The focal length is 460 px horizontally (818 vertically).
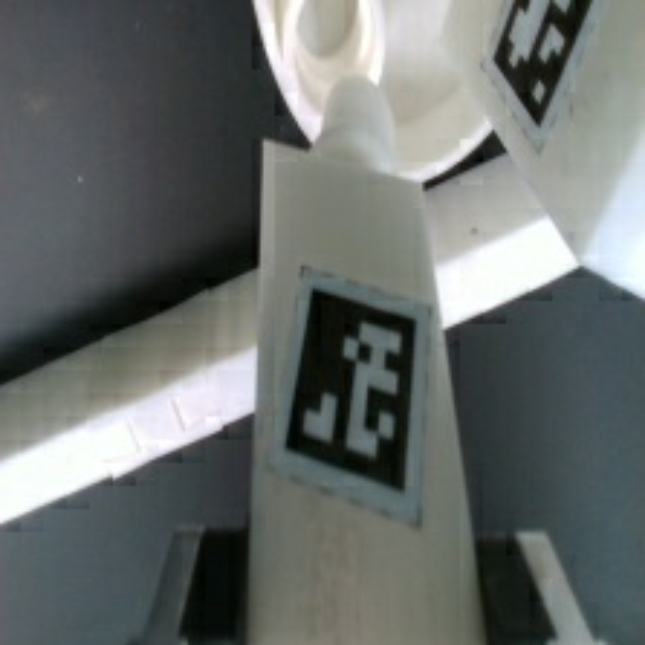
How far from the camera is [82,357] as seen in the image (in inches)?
8.11

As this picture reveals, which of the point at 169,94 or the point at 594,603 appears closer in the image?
the point at 169,94

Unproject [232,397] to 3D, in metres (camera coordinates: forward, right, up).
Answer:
(0.189, -0.037, -0.017)

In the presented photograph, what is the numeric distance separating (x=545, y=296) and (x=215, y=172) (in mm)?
165

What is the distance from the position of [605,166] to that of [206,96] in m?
0.132

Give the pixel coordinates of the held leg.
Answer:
[360, 362]

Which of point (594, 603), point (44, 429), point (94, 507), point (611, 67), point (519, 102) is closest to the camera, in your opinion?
point (611, 67)

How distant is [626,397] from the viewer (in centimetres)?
26.7

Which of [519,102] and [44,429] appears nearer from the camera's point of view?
[519,102]

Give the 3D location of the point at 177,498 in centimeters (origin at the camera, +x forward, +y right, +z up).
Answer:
(25.3, -8.0, -5.5)

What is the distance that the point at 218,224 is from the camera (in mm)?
194

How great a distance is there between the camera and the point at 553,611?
71mm

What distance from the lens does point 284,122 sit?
181 millimetres

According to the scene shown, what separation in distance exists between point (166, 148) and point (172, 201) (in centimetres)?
1.3

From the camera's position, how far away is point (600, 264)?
0.102m

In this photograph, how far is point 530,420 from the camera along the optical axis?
265 mm

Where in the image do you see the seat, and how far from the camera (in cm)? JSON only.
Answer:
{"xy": [432, 102], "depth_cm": 16.8}

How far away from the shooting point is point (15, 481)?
0.192 metres

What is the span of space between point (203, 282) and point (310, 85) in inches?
3.13
